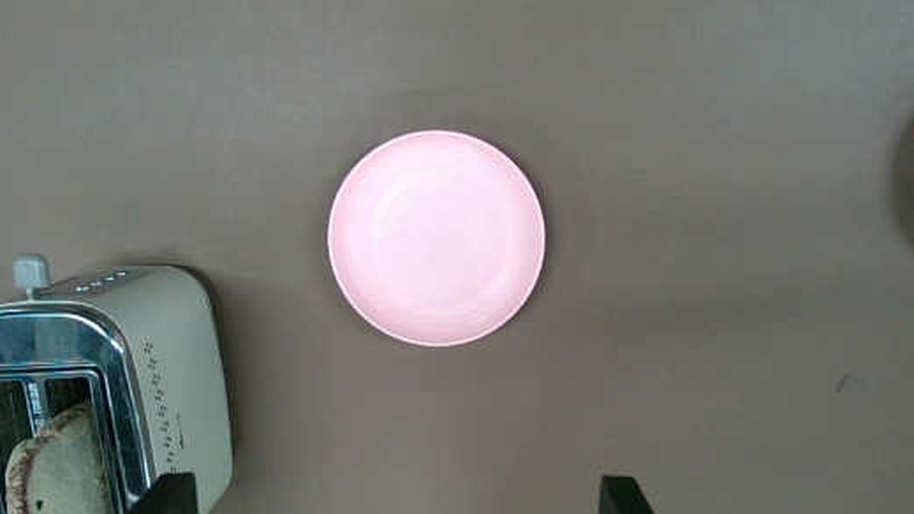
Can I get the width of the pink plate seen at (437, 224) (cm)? 20.0 centimeters
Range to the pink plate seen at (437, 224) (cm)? 64.1 centimeters
